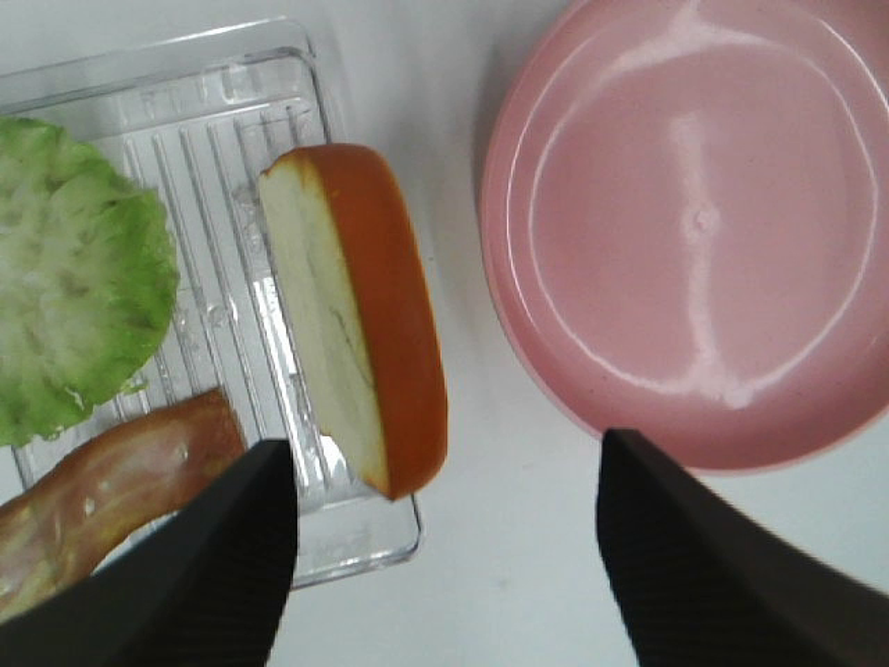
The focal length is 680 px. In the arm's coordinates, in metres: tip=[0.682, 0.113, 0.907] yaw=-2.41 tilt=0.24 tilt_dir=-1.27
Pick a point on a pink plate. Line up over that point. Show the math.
Pink plate: at (686, 186)
Going straight down, the gripper lands at: (418, 404)
Gap right in the picture ≈ 0.127 m
Gap up in the picture ≈ 0.057 m
Picture right, in the arm's axes = (cos(yaw), sin(yaw)) = (cos(-2.41), sin(-2.41)) = (-0.744, -0.668)
Picture up, in the arm's axes = (-sin(yaw), cos(yaw)) = (0.668, -0.744)
Move = gap right · picture right + gap up · picture up = 0.127 · (-0.744, -0.668) + 0.057 · (0.668, -0.744) = (-0.056, -0.127) m
New position = tip + move = (0.682, 0.113) + (-0.056, -0.127) = (0.626, -0.014) m
Distance to move = √((-0.056)² + (-0.127)²) = 0.139 m
Already lined up (within 0.02 m)? 0.139 ≥ 0.02, so no
